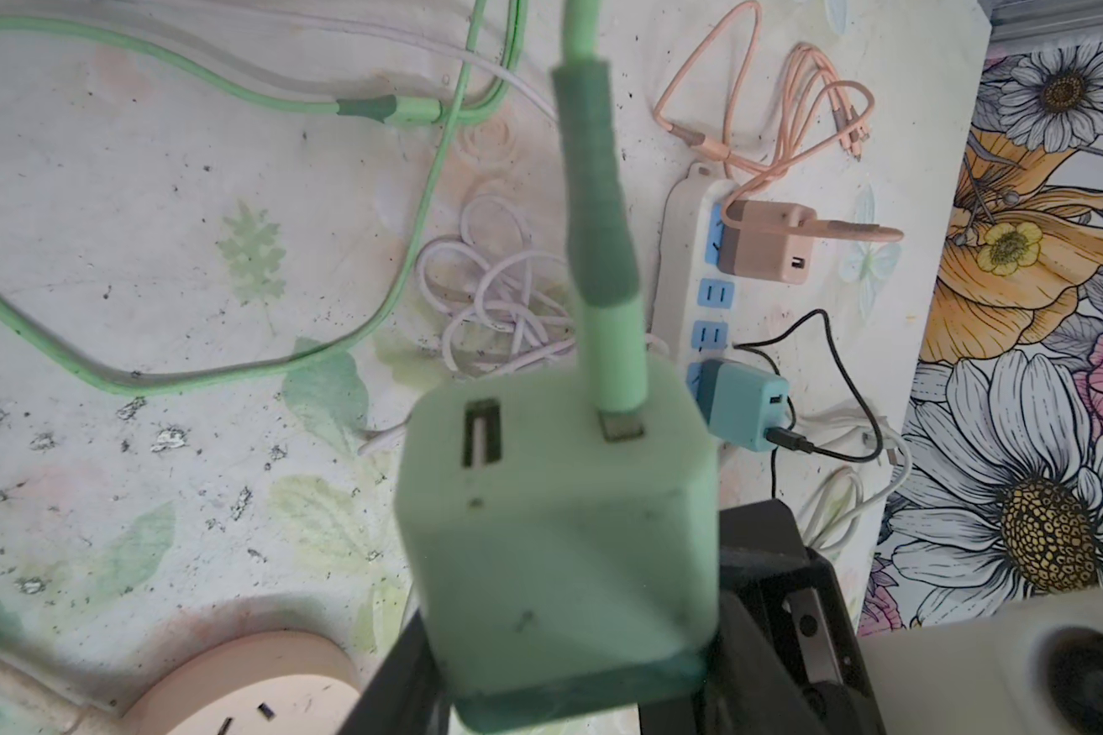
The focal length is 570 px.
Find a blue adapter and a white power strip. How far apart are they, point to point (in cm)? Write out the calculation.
Blue adapter: pixel (741, 405), depth ≈ 32.2 cm
White power strip: pixel (693, 262), depth ≈ 33.0 cm
Difference in the image plane ≈ 8.1 cm
Depth difference = 33.0 − 32.2 = 0.8 cm
Straight-line distance = √(difference in the image plane² + depth difference²) = √(8.1² + 0.8²) = 8.1 cm
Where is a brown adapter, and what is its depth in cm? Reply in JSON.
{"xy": [766, 251], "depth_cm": 31.4}
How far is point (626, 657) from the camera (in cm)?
7.6
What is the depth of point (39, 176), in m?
0.18
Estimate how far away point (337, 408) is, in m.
0.24
